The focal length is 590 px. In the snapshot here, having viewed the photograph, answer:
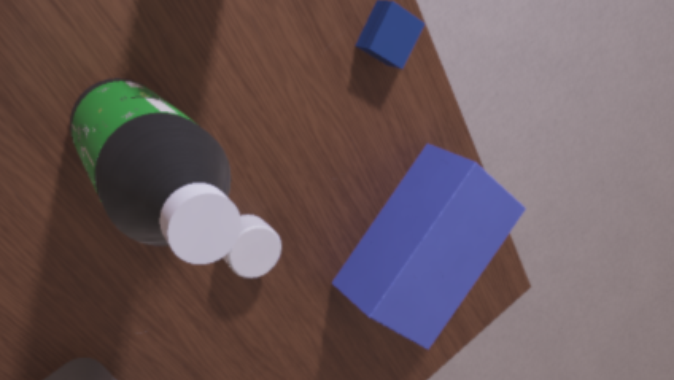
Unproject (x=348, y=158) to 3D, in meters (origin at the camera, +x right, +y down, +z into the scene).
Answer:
(0.009, -0.026, 0.486)

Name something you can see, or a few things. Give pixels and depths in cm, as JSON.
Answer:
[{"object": "bottle", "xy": [156, 170], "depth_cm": 24.6}, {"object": "box", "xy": [428, 245], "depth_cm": 47.3}, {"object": "cylinder", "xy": [255, 248], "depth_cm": 43.8}]

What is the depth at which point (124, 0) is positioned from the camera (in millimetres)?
366

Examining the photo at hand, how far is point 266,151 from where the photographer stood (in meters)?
0.447

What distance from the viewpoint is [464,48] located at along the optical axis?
5.075 feet

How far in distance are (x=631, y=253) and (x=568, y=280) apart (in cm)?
31.4

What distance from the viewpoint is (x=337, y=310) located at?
0.531m

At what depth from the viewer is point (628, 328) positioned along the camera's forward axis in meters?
2.362

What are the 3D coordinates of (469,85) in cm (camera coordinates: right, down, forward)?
(34.8, -27.6, 159.2)

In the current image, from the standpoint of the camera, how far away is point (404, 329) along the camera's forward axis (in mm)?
489

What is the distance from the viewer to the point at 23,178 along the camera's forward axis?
0.367 metres

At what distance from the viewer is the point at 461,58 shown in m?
1.551

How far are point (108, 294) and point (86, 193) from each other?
80 mm

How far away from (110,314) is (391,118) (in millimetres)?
270
